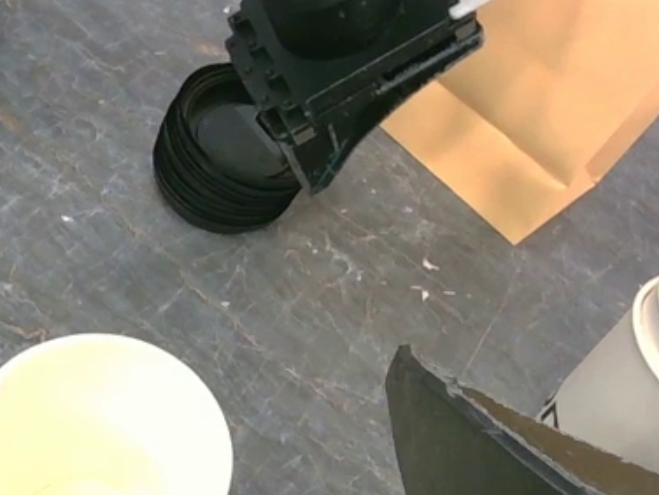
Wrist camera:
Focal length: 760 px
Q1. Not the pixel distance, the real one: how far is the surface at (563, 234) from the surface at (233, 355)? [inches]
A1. Straight line: 10.6 inches.

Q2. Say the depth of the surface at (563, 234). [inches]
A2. The surface at (563, 234) sits about 22.1 inches away.

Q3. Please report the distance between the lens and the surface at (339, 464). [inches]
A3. That's 15.3 inches.

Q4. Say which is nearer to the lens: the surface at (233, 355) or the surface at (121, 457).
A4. I'd say the surface at (121, 457).

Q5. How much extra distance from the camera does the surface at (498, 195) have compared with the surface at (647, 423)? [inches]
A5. Around 6.7 inches deeper.

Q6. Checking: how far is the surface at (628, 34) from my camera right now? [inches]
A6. Roughly 17.3 inches from the viewpoint.

